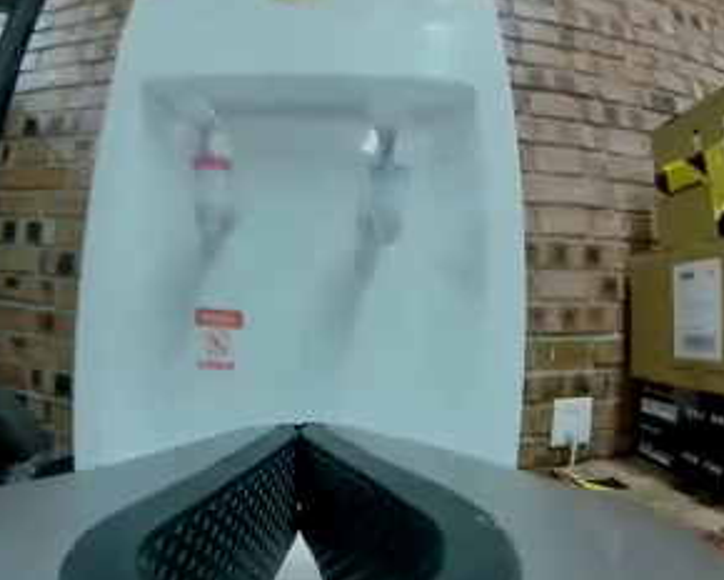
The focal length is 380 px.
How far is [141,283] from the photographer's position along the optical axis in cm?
23.1

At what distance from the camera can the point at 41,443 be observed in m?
0.526

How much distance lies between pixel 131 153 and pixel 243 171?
0.081 meters

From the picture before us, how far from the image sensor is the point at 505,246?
239 mm

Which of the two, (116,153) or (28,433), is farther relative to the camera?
(28,433)

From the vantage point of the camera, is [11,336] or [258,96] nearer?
[258,96]

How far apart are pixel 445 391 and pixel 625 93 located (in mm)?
859

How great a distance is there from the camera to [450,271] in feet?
0.826

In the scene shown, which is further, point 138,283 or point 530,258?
point 530,258

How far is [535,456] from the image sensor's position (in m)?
0.662

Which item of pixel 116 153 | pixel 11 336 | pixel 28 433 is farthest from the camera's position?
pixel 11 336

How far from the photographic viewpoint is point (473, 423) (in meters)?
0.244

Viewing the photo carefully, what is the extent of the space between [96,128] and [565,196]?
37.31 inches

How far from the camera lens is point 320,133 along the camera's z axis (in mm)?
255

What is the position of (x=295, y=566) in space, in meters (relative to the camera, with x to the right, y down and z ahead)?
(-0.035, 0.170, 0.205)

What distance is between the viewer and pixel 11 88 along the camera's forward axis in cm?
34.2

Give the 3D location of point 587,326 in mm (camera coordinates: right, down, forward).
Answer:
(427, 75, 679)

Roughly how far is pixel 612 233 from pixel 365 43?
0.681 m

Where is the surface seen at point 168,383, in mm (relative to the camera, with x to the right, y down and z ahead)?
(-133, 69, 241)

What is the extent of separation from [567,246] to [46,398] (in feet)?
3.457

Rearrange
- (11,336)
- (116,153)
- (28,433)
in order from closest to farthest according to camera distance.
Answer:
(116,153)
(28,433)
(11,336)

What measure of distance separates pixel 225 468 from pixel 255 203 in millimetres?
205

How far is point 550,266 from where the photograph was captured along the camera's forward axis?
67.5 centimetres
